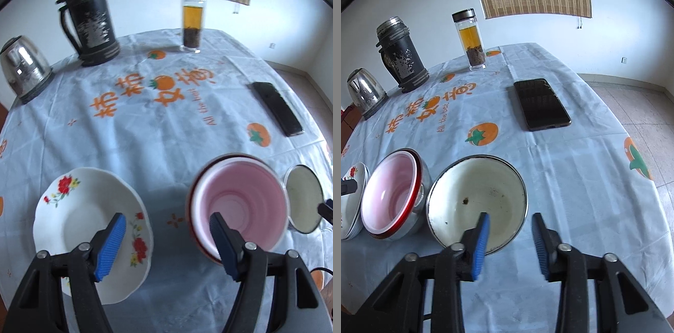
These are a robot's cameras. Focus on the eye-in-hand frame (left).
Camera-to-pixel (45, 117) range (centimetres)? Tell me briefly. -> It's about 29 cm away.
Compared with pixel (277, 136), is the red-rimmed metal bowl at pixel (193, 184) closer to the camera? Yes or no? -> yes
Need the closer of pixel (176, 156) and pixel (216, 45) to the camera. Tell me briefly. -> I'd say pixel (176, 156).
